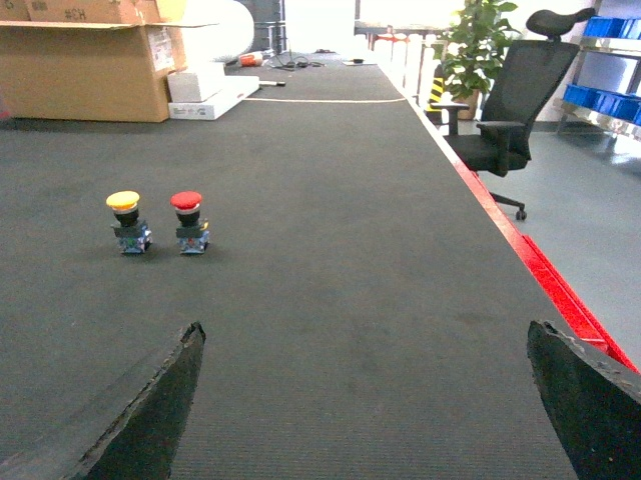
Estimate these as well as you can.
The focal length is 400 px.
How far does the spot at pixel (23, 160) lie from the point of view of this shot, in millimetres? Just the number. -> 864
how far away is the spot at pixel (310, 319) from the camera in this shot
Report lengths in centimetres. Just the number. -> 42.8
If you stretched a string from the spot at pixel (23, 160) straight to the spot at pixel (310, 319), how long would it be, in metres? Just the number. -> 0.816
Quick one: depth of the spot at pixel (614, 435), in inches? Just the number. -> 2.9
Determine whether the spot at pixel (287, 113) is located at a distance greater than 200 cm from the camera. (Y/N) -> N.
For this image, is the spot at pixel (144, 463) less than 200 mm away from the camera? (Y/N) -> Y.
